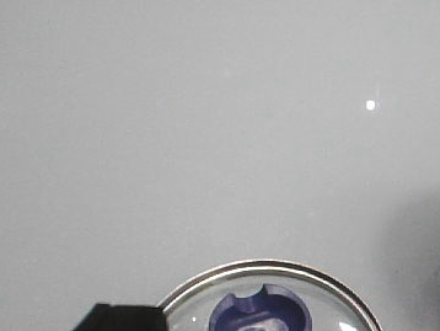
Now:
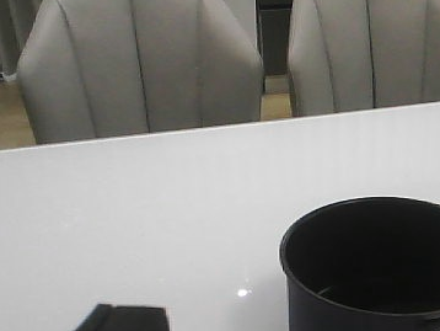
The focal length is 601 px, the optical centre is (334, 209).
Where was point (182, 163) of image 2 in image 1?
[354, 14]
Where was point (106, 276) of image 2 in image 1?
[260, 148]
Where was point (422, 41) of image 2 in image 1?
out of view
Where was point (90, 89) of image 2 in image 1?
out of view
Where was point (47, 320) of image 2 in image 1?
[200, 189]
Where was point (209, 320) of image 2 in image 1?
[358, 232]
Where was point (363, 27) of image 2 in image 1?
out of view
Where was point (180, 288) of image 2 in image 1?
[332, 183]
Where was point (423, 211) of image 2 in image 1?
out of view
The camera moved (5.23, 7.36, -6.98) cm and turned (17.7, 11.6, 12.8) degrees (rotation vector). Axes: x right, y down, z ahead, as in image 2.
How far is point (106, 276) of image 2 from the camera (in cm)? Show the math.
Same point in image 1: (260, 148)
Lens distortion: small
With the camera's turn undone = (260, 148) rotated by (-17.7, -11.6, -12.8) degrees = (137, 370)
Shift in y = 370 - 276 = 94 px
Pixels from centre = 370 - 209 = 161 px
Depth = (focal length × move down - pixels from centre × move ahead) / shift = (601 × 7.36 - 161 × (-6.98)) / 94 = (4423.36 - (-1123.78)) / 94 = 5547.14 / 94 = 59.0 cm
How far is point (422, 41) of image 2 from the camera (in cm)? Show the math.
Same point in image 1: out of view, so can't triangulate
Depth ≈ 142.3 cm
